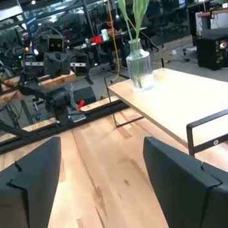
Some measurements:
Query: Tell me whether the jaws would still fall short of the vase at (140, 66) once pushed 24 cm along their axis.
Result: yes
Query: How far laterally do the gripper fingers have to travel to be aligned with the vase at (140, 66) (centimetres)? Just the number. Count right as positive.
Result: +12.0
